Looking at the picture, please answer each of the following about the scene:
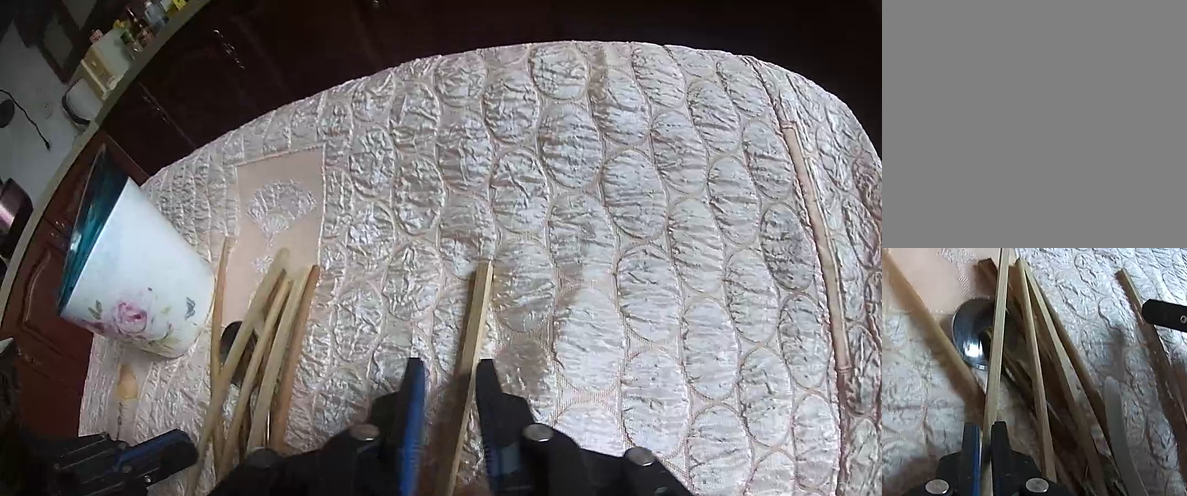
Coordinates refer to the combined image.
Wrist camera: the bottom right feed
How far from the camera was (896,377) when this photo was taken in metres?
0.138

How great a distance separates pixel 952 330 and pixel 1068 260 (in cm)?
12.3

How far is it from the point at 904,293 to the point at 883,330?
2.8 cm

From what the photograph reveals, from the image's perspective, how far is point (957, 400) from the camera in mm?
146

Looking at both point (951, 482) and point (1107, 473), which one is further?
point (1107, 473)

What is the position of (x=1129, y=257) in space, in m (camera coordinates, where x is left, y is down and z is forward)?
(-0.099, -0.109, 0.258)

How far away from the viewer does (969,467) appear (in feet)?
0.295

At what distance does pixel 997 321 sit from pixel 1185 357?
0.566 feet

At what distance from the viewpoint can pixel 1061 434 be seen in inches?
6.07

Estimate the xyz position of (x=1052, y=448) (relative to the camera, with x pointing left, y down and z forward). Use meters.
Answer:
(-0.010, 0.040, 0.145)

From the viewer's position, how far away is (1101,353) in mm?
197

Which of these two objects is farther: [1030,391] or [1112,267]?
[1112,267]

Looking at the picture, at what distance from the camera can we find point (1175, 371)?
21.8 cm

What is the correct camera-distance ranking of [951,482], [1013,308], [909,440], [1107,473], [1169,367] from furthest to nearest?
[1169,367]
[1013,308]
[1107,473]
[909,440]
[951,482]

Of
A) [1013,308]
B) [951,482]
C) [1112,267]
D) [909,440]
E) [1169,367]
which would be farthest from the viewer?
[1112,267]

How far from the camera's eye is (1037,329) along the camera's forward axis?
0.575 feet

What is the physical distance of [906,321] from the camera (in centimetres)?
15.2

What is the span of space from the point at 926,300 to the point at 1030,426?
98 mm

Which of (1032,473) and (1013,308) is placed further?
(1013,308)

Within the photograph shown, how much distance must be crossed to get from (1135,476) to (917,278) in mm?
183

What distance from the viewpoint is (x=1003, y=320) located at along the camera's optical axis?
0.162 m

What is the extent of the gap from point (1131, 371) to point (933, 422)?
0.458 feet

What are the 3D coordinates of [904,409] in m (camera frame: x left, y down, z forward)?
(0.064, 0.020, 0.133)
